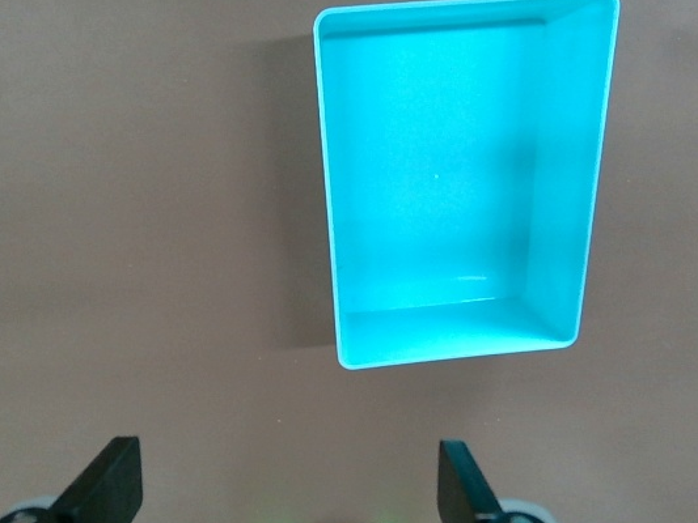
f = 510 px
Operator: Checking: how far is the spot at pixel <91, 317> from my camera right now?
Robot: ~554 millimetres
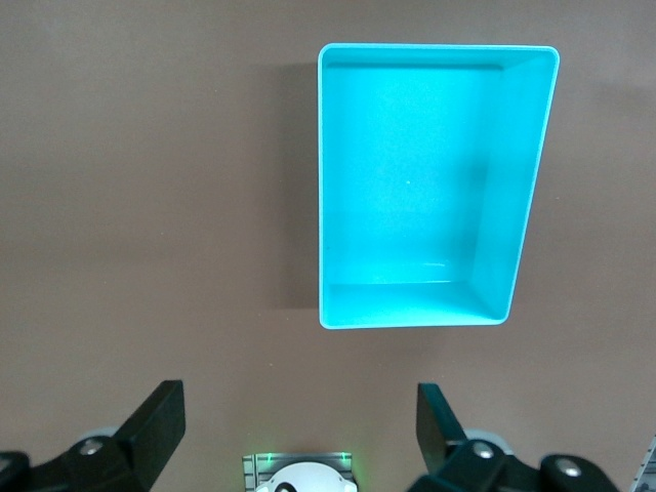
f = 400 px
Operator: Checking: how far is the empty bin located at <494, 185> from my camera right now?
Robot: ~517 millimetres
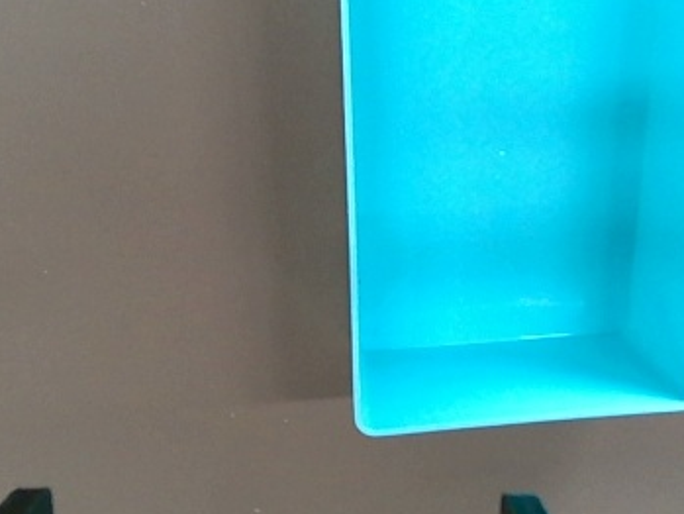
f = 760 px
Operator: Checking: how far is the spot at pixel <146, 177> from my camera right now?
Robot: ~533 millimetres
